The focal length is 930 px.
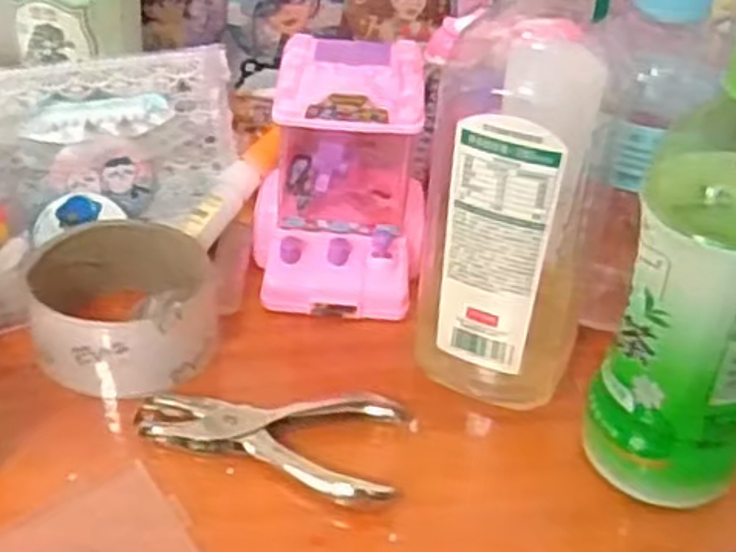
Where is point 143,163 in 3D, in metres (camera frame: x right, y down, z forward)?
(-0.130, -0.065, 0.526)

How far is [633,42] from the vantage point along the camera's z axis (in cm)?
42.9

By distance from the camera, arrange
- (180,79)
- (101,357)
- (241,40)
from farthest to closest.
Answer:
(241,40)
(180,79)
(101,357)

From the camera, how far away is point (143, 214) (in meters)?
0.538

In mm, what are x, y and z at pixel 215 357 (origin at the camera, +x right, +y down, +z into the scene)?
(-80, 42, 483)

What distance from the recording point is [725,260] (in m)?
0.346

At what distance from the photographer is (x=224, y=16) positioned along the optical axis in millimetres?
576

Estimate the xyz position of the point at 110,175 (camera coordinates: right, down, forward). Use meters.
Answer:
(-0.148, -0.058, 0.521)

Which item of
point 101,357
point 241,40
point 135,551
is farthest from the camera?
point 241,40

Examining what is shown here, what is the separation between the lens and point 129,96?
50.2 centimetres

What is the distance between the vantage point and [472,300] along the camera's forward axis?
432mm

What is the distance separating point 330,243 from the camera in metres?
0.504

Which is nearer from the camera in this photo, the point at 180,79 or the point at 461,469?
the point at 461,469

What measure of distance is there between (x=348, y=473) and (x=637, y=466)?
12.8 cm

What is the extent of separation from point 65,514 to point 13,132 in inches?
8.46

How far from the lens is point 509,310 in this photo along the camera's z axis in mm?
427

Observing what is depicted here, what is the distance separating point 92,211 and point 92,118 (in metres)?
0.053

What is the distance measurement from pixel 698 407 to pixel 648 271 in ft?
0.208

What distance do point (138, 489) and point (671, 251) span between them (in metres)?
0.247

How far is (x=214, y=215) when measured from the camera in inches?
20.49

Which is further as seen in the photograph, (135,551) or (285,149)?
(285,149)

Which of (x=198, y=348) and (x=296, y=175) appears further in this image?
(x=296, y=175)

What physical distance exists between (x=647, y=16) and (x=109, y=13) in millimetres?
273
